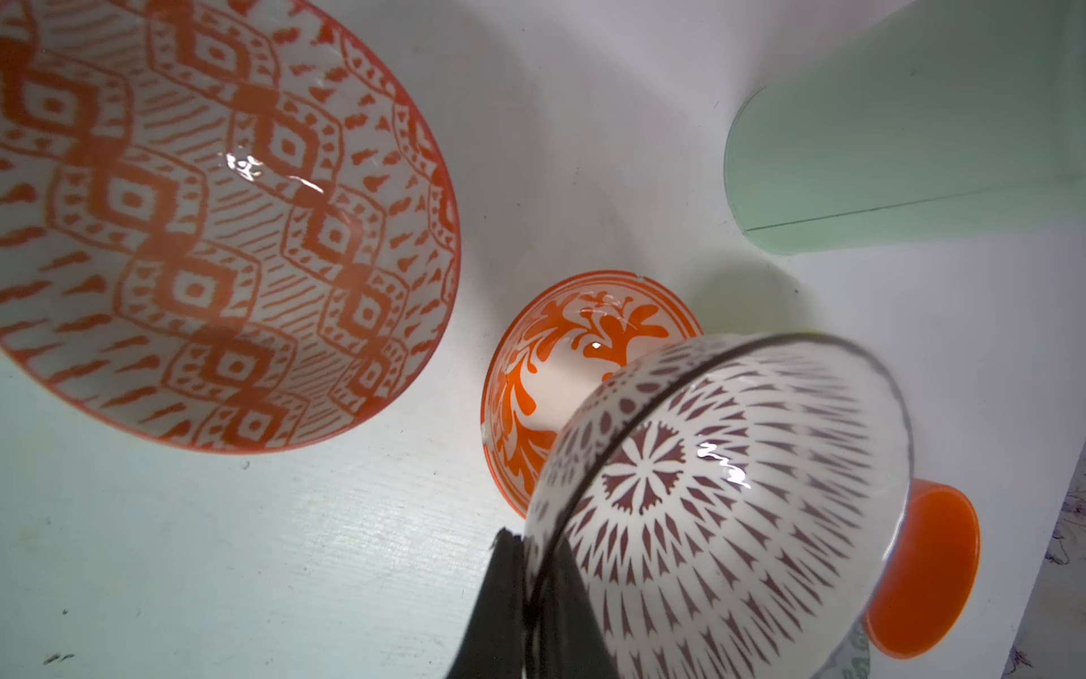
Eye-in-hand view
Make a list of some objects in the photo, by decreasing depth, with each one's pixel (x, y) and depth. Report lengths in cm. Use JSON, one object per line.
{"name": "orange cup", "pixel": [927, 581], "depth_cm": 27.7}
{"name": "orange floral bowl", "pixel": [586, 327], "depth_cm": 20.3}
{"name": "orange floral bowl", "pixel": [228, 226], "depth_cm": 13.6}

